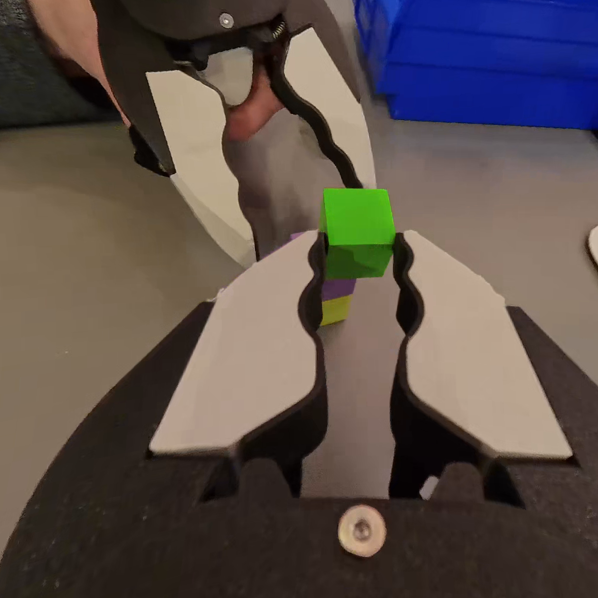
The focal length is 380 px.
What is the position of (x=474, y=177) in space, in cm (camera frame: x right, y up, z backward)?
(13.8, 9.5, -26.9)

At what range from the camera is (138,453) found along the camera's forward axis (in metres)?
0.069

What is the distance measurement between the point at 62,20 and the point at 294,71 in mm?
137

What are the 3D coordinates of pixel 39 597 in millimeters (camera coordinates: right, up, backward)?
(-30, -35, -56)

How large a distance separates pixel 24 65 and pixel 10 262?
11.8 cm

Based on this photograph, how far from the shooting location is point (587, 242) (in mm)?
237

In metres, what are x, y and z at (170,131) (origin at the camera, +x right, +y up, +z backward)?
(-0.051, 0.072, -0.165)

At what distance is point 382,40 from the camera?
261 millimetres

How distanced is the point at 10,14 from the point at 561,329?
1.161 feet

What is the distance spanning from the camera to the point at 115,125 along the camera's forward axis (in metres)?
0.289

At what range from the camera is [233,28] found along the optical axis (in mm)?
162

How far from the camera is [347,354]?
0.198 m

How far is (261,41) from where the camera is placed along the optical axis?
17.0 cm

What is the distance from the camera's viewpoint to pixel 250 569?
5.0 cm

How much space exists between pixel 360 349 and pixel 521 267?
123 millimetres

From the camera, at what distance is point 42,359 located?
20.0 centimetres
